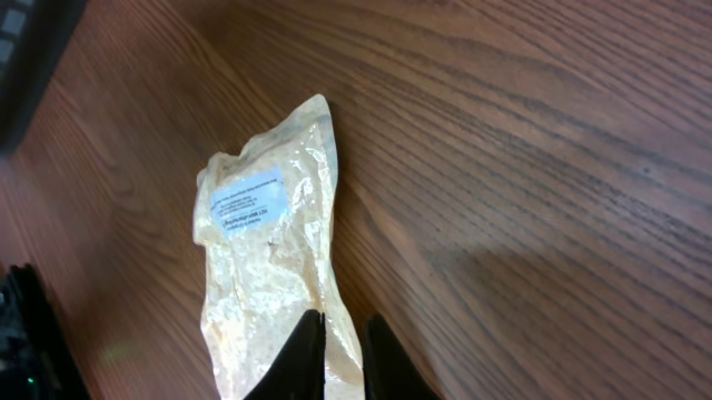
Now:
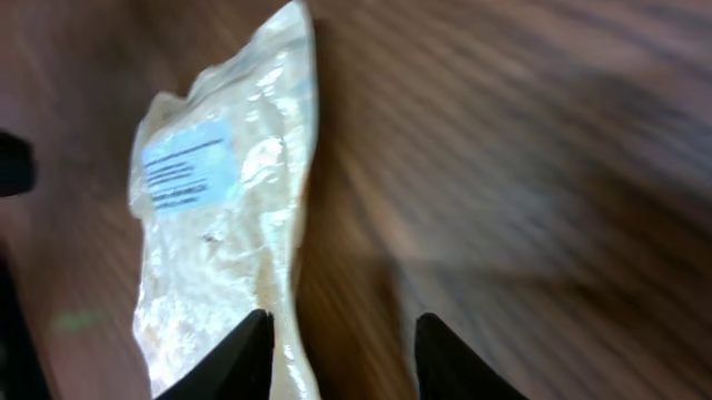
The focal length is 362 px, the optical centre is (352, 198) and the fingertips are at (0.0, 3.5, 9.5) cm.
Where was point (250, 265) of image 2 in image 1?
[299, 258]
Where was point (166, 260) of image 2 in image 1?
[236, 264]
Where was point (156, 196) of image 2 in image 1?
[228, 220]
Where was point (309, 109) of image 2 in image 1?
[332, 157]
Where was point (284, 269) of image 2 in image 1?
[322, 259]
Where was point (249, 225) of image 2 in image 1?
[297, 232]
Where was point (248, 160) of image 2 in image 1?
[296, 190]
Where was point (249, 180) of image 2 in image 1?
[297, 203]
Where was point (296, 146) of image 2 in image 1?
[325, 179]
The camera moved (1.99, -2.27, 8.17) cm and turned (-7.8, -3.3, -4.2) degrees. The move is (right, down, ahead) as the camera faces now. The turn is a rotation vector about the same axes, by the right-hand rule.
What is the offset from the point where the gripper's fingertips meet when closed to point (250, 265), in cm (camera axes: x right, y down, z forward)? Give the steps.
Same point in image 1: (299, 258)
Lens distortion: small
Corrected for the turn = (299, 258) rotated by (7.8, 3.3, 4.2) degrees = (318, 205)
Disparity in x = 318 - 250 = 68 px
Pixels from centre = 318 - 352 = -34 px
Depth = (focal length × move right - pixels from centre × move ahead) / disparity = (362 × 1.99 - (-34) × 8.17) / 68 = (720.38 - (-277.78)) / 68 = 998.16 / 68 = 14.7 cm
Right of the camera = (x - centre x) × depth / focal length = (250 - 352) × 14.7 / 362 = -4.1 cm
Down from the camera = (y - centre y) × depth / focal length = (265 - 198) × 14.7 / 362 = 2.7 cm
Offset = (right, down, depth) - fingertips = (-4.1, 2.7, 14.7) - (0.0, 3.5, 9.5) = (-4.1, -0.8, 5.2) cm
Between the fingers? no
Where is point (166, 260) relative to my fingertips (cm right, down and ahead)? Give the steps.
Same point in image 1: (236, 264)
Lens distortion: small
Corrected for the turn = (236, 264) rotated by (7.8, 3.3, 4.2) degrees = (257, 206)
Disparity in x = 257 - 166 = 91 px
Pixels from centre = 257 - 352 = -95 px
Depth = (focal length × move right - pixels from centre × move ahead) / disparity = (362 × 1.99 - (-95) × 8.17) / 91 = (720.38 - (-776.15)) / 91 = 1496.53 / 91 = 16.4 cm
Right of the camera = (x - centre x) × depth / focal length = (166 - 352) × 16.4 / 362 = -8.4 cm
Down from the camera = (y - centre y) × depth / focal length = (260 - 198) × 16.4 / 362 = 2.8 cm
Offset = (right, down, depth) - fingertips = (-8.4, 2.8, 16.4) - (0.0, 3.5, 9.5) = (-8.4, -0.7, 6.9) cm
Between the fingers? no
